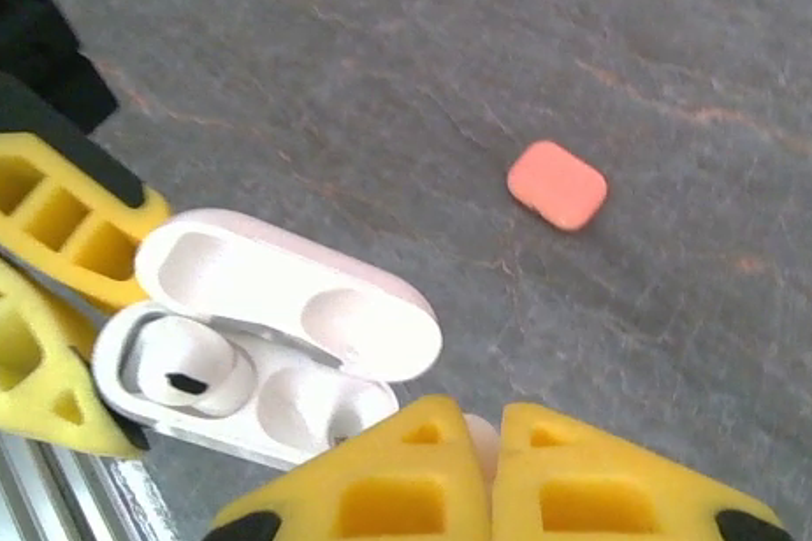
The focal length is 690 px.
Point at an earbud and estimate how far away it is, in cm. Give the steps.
Location: (183, 366)
Edge pixels: (131, 347), (253, 387)
Span in the image = sqrt((253 - 131)^2 + (387 - 347)^2) = 128 px
Actual span: about 2.4 cm
Distance from the camera = focal length * actual span / span in the image = 690 * 2.4 / 128 = 12.9 cm
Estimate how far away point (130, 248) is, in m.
0.146
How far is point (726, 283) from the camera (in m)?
0.417
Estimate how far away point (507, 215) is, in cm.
44.1
